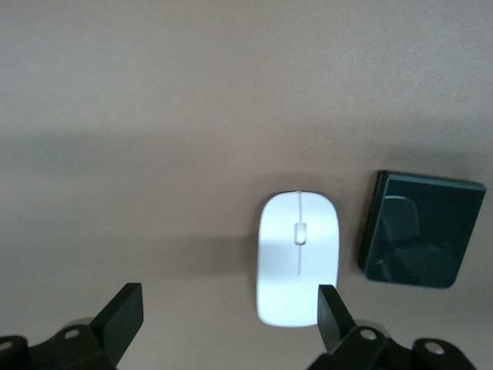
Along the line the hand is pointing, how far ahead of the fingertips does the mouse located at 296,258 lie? Around 4.3 centimetres.
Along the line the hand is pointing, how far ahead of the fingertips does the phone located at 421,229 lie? Around 5.3 centimetres.
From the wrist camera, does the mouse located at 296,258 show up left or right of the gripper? Right.
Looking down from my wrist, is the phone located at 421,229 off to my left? No.
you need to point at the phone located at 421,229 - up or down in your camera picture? Up.
